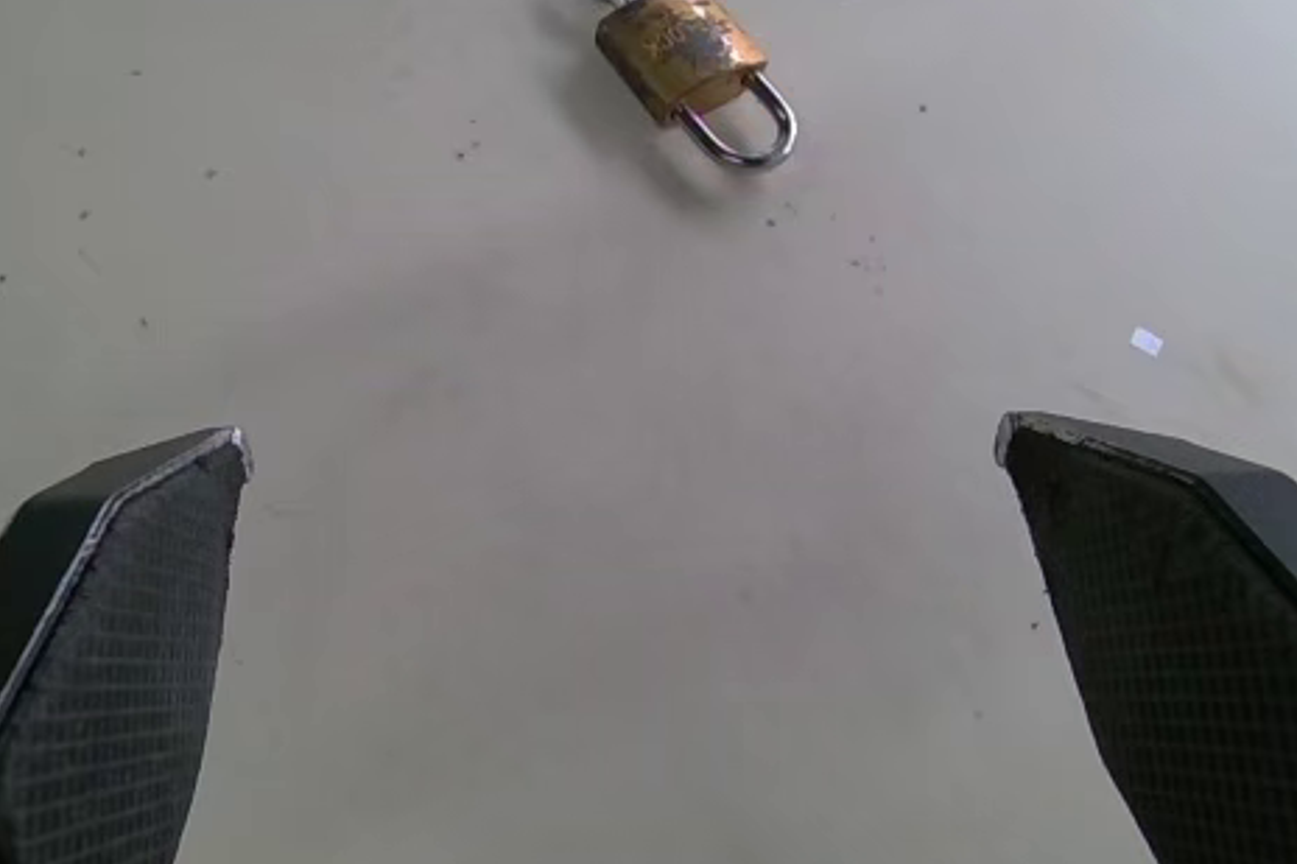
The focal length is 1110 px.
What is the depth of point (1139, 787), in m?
0.08
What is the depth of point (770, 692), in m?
0.14
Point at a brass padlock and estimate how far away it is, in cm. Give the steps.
Position in the image: (669, 40)
Endpoints: (638, 100), (732, 16)
Span in pixels = √((732 - 638)² + (100 - 16)²) = 126 px
Physical span ≈ 2.4 cm
Depth = focal length · physical span / span in pixels = 1110 · 2.4 / 126 = 21.1 cm
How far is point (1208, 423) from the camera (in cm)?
17.2
